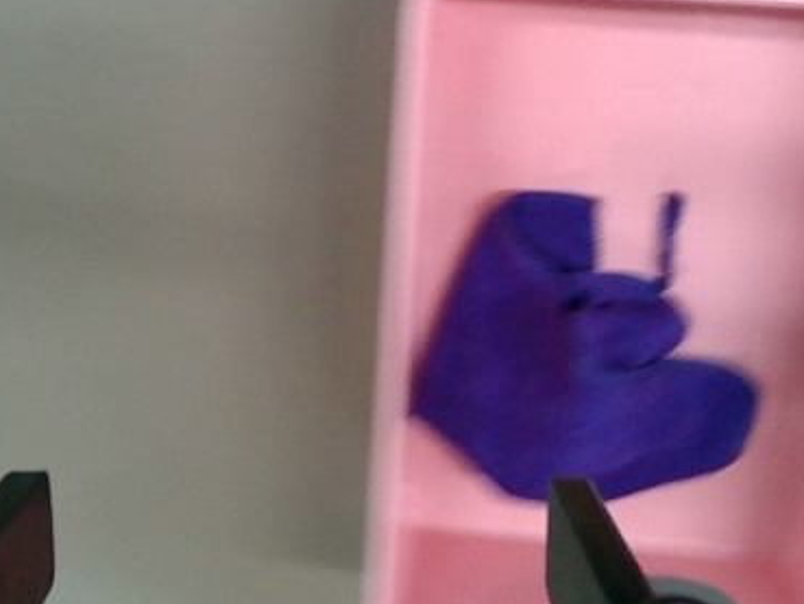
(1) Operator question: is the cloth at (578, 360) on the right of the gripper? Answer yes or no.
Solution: yes
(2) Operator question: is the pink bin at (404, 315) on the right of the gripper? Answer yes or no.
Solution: yes
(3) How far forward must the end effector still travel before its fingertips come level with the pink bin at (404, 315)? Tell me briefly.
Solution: 190 millimeters ahead.
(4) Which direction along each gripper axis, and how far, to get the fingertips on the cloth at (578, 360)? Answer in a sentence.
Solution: Go 111 millimeters right, 45 millimeters down and 219 millimeters forward.
